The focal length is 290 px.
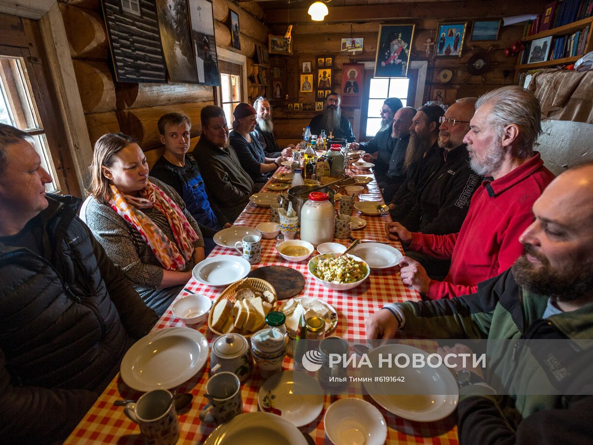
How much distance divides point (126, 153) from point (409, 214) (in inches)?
96.3

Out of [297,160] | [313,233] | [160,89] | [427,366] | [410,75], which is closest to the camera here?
[427,366]

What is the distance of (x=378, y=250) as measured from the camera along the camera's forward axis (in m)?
1.67

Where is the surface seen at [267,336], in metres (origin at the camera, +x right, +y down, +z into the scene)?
(-0.09, 0.34, 0.85)

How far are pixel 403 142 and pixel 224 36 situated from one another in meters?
2.99

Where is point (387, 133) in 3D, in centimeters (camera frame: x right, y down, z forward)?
(143, -140, 455)

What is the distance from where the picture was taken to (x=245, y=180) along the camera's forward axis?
11.3 ft

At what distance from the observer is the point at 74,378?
3.49 feet

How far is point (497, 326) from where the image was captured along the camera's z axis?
1.05 meters

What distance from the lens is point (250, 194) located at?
133 inches

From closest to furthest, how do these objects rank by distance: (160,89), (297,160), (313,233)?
1. (313,233)
2. (160,89)
3. (297,160)

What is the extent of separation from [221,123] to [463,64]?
5.51 metres

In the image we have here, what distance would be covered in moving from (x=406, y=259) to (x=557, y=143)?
3772 mm

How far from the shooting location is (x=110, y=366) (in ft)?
3.98

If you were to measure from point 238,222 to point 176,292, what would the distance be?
0.64 meters

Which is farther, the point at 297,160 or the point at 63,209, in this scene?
the point at 297,160

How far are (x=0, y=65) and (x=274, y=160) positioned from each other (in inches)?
136

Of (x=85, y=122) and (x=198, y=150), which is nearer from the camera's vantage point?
(x=85, y=122)

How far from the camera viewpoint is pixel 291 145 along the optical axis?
4.99 metres

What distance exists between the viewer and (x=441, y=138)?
248 centimetres

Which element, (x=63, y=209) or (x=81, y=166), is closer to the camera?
(x=63, y=209)

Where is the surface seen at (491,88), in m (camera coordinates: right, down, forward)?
(3.90, -2.69, 5.82)

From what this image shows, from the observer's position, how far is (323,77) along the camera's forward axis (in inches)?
254
